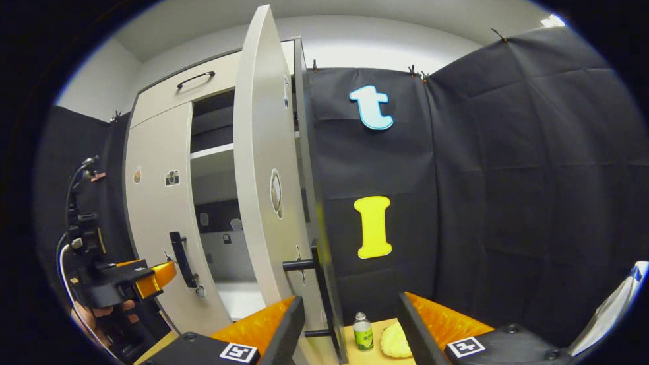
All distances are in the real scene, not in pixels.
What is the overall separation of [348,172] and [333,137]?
0.100 metres

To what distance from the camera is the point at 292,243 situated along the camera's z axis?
117 millimetres

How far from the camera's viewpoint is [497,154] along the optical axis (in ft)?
1.096

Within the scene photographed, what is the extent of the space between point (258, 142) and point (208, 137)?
0.336 meters

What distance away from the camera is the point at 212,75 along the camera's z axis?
19.8cm

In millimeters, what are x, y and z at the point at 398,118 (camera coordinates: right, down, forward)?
(191, -198, 517)

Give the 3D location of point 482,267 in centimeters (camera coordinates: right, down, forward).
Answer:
(36.2, 21.5, 34.7)

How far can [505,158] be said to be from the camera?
31.3 cm

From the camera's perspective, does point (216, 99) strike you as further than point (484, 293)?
No

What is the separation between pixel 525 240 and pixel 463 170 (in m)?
0.243

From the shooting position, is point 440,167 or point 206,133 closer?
point 206,133

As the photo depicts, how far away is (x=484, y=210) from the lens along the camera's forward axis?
0.368 meters

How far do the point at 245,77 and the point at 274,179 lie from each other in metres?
0.054

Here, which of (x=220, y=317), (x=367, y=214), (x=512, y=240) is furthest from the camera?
(x=367, y=214)

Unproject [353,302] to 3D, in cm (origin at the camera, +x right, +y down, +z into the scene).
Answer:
(6.9, 34.4, 45.3)

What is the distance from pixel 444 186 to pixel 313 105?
406 millimetres

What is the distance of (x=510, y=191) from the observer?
30.2 cm

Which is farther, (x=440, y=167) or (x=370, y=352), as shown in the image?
(x=440, y=167)

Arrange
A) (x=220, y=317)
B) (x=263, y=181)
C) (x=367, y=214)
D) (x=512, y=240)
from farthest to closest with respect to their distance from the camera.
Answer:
(x=367, y=214), (x=512, y=240), (x=220, y=317), (x=263, y=181)

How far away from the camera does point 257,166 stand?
7.3 centimetres

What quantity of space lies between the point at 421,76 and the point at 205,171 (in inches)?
26.58

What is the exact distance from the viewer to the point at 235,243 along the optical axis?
1.104 ft

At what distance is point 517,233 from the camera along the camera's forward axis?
0.901 feet
